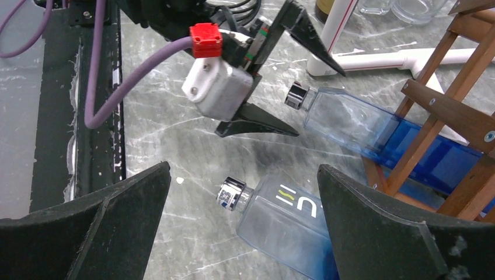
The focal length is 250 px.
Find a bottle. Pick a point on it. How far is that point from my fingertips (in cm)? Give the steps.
Where the fingertips would meet: pixel (242, 170), depth ≈ 14.9 cm
Bottle: pixel (282, 224), depth ≈ 24.0 cm
Forward = object depth - fingertip depth = 24.0 - 14.9 = 9.1 cm
Right of the fingertips ≈ 3.5 cm
Down from the fingertips ≈ 6.2 cm
Distance = √(forward² + right² + down²) = √(9.1² + 3.5² + 6.2²) = 11.6 cm
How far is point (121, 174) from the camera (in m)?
0.352
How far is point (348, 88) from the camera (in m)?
0.433
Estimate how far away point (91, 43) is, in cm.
43.6
